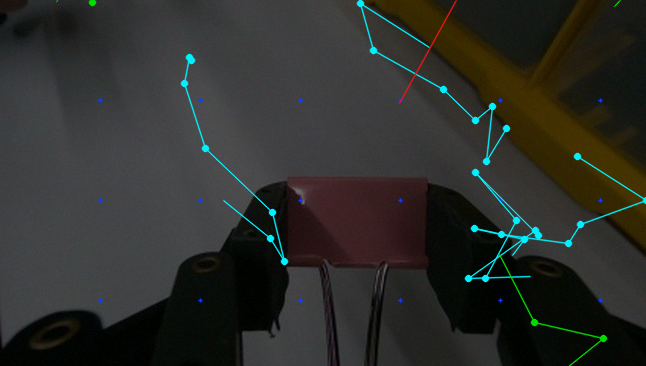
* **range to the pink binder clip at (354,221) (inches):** 3.7
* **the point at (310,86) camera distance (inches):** 8.5
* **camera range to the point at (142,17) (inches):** 10.7
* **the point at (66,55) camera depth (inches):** 10.4
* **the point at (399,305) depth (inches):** 6.0
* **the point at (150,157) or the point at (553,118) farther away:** point at (150,157)
